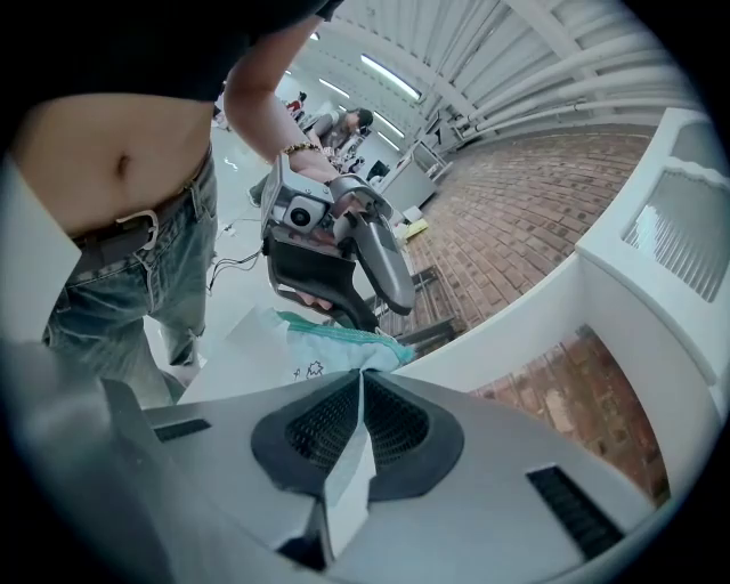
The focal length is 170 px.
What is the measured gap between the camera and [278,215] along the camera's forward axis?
0.13 m

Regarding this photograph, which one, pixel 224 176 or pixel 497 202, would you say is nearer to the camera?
pixel 497 202

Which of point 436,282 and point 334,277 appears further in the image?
point 436,282

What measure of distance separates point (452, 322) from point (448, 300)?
0.765 ft

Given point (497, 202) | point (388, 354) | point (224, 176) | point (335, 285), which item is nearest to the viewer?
point (388, 354)

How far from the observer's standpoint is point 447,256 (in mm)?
1095

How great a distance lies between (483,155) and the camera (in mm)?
1521

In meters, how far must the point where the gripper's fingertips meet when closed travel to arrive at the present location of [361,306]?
0.07

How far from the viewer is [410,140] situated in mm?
3545

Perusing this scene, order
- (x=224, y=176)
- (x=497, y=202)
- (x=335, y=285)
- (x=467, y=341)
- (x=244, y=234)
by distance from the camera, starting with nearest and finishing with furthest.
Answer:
(x=335, y=285), (x=467, y=341), (x=497, y=202), (x=244, y=234), (x=224, y=176)

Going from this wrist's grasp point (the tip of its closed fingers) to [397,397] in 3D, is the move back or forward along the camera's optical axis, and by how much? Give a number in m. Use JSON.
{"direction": "back", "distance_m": 0.032}

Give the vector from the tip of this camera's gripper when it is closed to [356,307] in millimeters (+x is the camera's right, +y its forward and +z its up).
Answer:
(-1, 52, 36)

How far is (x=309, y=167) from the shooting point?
6.35 inches

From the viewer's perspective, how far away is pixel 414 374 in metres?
0.39

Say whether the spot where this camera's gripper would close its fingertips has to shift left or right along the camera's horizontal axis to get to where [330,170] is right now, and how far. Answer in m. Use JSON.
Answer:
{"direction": "left", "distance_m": 0.033}

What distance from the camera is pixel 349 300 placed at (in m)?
0.16

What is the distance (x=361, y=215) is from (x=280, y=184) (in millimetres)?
73

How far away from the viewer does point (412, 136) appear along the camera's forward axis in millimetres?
3468

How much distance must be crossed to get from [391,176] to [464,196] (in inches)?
47.19

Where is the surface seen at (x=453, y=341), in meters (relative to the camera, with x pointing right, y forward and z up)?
(0.188, 0.331, -0.111)

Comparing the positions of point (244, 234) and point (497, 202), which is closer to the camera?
point (497, 202)

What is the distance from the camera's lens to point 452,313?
771 millimetres

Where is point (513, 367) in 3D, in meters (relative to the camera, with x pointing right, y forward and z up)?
(0.400, 0.349, -0.212)

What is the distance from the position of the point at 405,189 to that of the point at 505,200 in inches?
60.69

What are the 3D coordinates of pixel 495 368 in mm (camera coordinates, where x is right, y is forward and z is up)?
(338, 356, -207)

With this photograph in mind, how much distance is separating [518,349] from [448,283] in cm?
65.3

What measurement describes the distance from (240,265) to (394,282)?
55.74 inches
